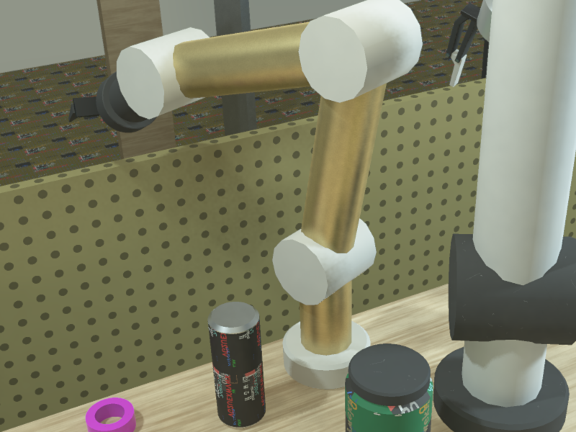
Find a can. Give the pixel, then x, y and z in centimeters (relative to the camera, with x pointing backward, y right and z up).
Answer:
[237, 363], at (-82.6, -5.1, -15.1)

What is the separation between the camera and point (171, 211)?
3.754ft

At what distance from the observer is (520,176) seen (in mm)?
709

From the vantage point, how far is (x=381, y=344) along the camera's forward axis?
2.596ft

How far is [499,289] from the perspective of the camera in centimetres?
76.4

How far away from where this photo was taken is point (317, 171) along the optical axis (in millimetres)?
805

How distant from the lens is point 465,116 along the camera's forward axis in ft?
4.31

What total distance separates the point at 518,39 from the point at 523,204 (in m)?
0.15

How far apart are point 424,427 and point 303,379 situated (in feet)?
0.64

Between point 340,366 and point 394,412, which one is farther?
point 340,366

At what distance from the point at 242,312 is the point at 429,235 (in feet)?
2.08

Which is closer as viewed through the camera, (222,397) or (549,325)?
(549,325)

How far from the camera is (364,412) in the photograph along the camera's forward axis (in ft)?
2.44

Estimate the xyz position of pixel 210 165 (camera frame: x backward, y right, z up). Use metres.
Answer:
(-1.141, -0.109, 0.071)

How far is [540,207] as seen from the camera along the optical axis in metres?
0.72

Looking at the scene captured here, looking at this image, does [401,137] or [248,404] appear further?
[401,137]

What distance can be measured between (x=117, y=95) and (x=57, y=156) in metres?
2.93

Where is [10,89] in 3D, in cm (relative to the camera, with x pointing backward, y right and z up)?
(-458.2, -157.0, 71.5)
